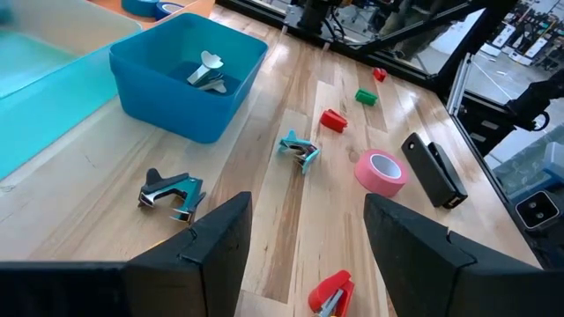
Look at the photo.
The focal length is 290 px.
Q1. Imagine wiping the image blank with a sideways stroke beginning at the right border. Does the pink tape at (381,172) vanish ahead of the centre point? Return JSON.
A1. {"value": "yes"}

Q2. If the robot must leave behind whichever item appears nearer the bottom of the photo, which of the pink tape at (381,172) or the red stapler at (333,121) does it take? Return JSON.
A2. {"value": "the red stapler"}

